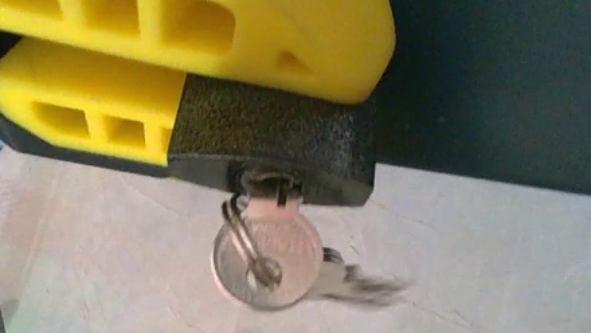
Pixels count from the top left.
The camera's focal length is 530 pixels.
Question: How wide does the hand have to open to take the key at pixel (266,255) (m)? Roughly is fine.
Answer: 0.02

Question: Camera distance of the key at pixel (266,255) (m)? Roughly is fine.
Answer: 0.09

